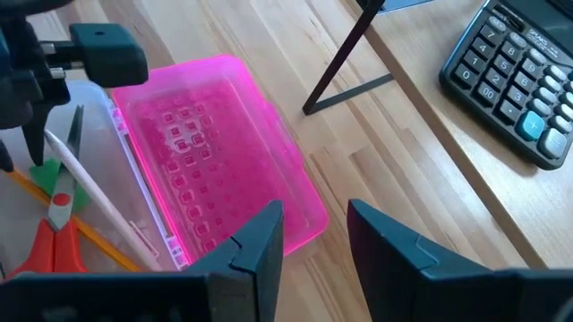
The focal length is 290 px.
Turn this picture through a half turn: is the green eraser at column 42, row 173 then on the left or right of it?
Right.
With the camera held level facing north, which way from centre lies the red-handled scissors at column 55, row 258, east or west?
West.
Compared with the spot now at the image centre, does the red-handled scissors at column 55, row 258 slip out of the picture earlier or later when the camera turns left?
Later.
